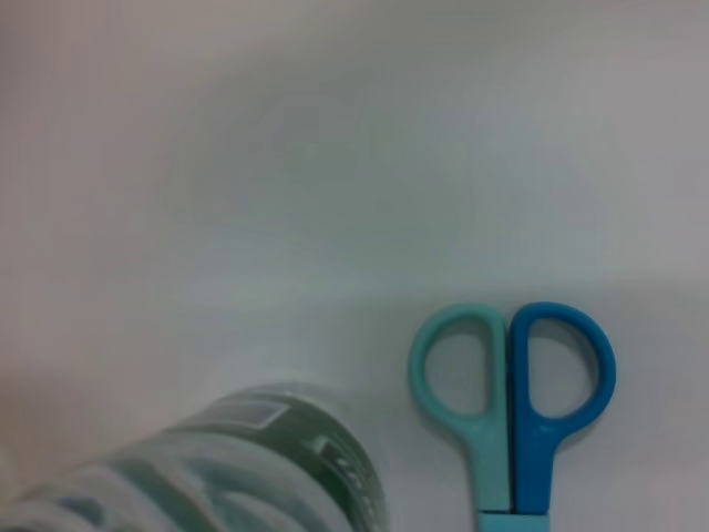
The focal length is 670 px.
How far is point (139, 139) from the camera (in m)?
0.200
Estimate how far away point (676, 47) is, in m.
0.187
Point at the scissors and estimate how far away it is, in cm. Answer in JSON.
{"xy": [511, 442], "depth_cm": 18.2}
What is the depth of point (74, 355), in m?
0.198
